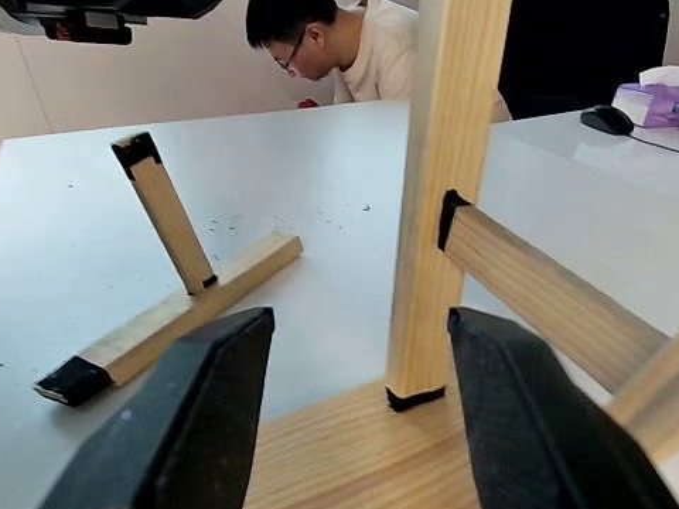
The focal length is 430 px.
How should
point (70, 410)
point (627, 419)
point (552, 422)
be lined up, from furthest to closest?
point (70, 410), point (627, 419), point (552, 422)

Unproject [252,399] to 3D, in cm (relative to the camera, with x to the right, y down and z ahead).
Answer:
(-1.8, 2.9, 8.7)

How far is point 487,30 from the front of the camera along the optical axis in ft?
0.529

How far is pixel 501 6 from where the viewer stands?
160 mm

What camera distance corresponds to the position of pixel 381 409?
0.751 feet

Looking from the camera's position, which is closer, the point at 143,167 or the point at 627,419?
the point at 627,419

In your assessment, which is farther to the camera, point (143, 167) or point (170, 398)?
point (143, 167)

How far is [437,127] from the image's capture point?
172 mm

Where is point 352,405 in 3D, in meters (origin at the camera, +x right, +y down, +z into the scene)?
(0.007, 0.084, 0.234)

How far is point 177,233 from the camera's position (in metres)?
0.315

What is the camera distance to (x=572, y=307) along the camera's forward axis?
0.142 meters

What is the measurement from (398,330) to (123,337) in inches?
7.97

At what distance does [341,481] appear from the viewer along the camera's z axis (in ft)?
0.638

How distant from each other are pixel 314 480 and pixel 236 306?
7.40 inches

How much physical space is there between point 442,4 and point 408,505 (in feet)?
0.656

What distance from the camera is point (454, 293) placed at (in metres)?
0.207

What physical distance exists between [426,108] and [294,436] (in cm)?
16.9

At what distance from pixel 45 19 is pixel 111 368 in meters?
0.205

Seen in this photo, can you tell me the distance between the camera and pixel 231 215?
0.500 meters

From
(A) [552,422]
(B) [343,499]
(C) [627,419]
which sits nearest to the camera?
(A) [552,422]

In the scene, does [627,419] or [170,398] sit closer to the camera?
[170,398]

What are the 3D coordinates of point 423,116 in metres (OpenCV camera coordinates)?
(0.034, -0.054, 0.174)

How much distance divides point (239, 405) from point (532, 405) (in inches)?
2.00
